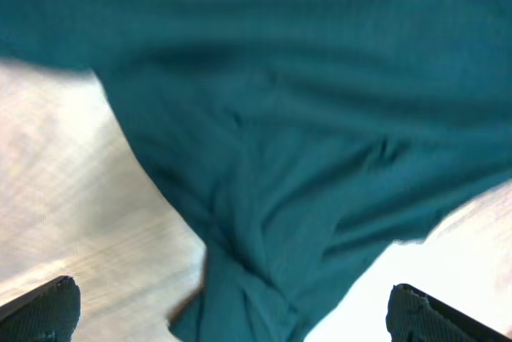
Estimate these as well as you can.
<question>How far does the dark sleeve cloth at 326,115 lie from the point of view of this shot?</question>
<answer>336 mm.</answer>
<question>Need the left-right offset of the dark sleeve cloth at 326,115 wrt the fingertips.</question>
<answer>Right 94 mm.</answer>
